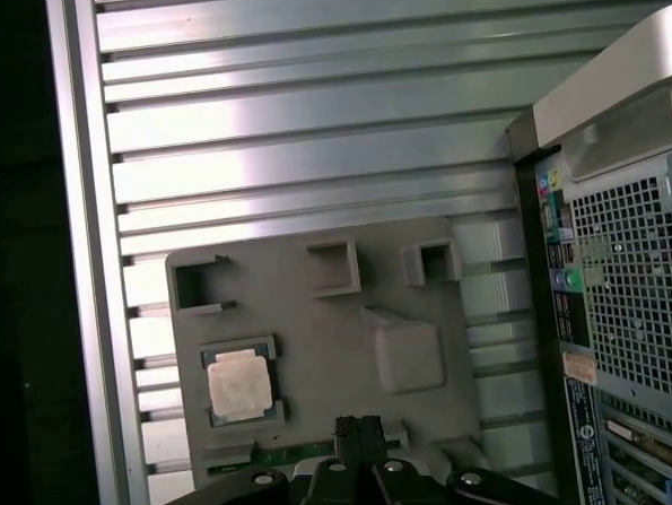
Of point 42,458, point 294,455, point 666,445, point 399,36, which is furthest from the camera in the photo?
point 42,458

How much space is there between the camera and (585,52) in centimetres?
35.7

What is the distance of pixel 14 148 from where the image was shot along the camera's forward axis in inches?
44.37

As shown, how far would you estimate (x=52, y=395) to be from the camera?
112.5cm

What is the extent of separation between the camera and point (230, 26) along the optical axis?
34.8 cm

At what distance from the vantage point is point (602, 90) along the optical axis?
0.745 ft

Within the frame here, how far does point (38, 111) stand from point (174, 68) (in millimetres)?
1035

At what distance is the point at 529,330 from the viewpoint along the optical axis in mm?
346

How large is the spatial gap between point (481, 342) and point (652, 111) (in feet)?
0.64

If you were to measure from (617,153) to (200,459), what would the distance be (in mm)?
337

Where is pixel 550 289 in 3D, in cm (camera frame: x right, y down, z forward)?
(15.8, 2.8, 33.0)

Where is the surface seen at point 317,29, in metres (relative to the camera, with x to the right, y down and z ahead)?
(-0.014, -0.174, 0.351)

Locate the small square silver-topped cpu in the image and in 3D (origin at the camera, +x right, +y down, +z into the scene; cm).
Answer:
(238, 386), at (-6.9, 9.6, 31.5)

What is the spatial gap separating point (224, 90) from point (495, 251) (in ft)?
0.80

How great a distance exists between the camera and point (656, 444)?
25.6 cm

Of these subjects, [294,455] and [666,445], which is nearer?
[666,445]

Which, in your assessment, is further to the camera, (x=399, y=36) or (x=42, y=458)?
(x=42, y=458)

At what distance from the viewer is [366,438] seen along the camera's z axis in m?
0.14
